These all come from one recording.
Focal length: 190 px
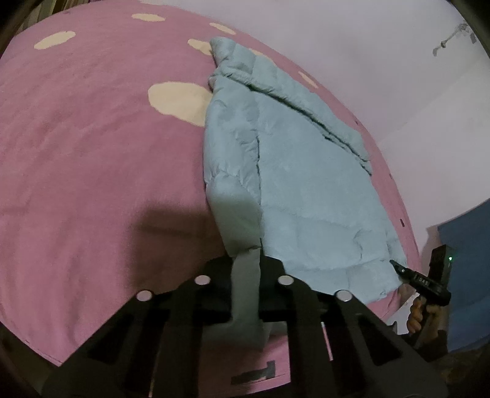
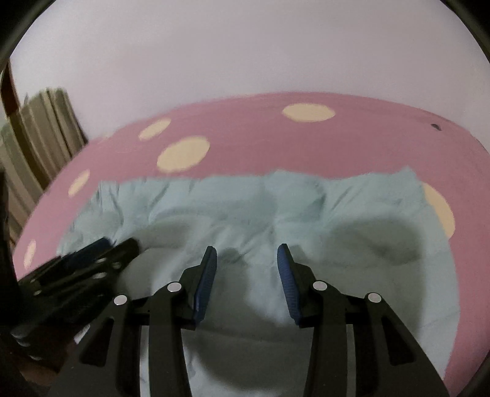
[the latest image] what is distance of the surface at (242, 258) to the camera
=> Approximately 136 millimeters.
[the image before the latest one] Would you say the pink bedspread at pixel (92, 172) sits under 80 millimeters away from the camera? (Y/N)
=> N.
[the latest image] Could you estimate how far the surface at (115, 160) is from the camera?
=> Approximately 348 millimeters.
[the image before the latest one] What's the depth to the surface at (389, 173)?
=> Approximately 899 millimeters.
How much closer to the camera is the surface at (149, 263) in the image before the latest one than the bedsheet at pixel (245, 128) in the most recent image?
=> 192 millimeters.
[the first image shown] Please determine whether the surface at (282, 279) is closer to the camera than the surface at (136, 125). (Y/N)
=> Y.
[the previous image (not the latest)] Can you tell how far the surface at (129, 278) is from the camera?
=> Approximately 90 millimeters.
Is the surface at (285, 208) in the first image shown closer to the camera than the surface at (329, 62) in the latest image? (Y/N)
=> Y.
